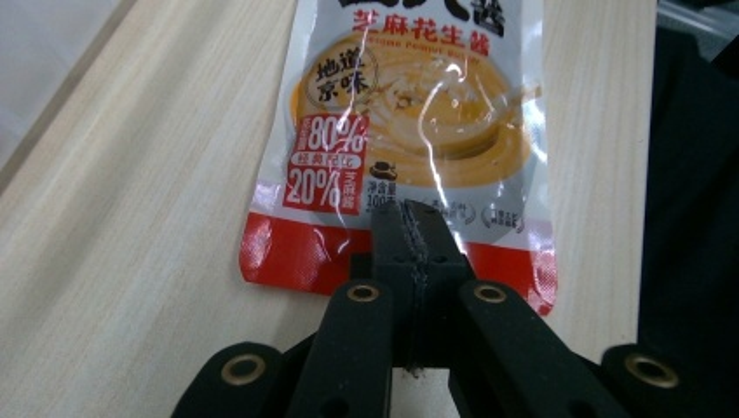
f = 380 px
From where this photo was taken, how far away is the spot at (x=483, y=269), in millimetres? 98 millimetres
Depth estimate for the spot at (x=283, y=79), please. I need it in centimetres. 12.8 centimetres
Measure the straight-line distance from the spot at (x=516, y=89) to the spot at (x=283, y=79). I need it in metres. 0.080 metres
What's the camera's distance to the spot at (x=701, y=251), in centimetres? 20.5 centimetres
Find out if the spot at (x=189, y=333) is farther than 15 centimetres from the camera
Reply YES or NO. NO
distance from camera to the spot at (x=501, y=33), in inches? 5.1 inches
